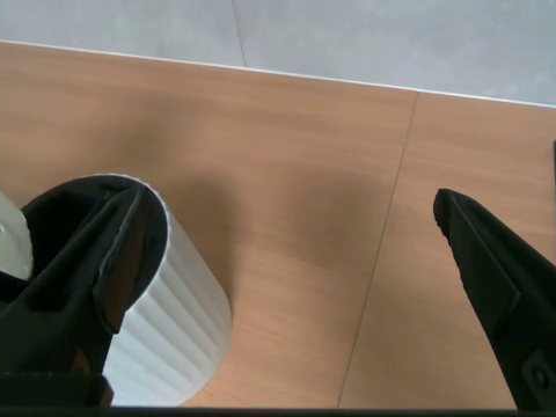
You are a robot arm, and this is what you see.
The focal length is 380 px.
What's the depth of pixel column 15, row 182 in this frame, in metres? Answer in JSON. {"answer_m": 0.643}
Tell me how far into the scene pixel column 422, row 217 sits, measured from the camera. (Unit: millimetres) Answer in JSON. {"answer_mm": 505}
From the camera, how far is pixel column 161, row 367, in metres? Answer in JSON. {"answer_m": 0.316}
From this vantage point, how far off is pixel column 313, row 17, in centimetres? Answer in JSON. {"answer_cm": 59.8}
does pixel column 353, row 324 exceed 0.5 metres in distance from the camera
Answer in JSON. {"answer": false}
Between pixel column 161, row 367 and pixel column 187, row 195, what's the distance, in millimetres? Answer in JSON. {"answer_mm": 304}
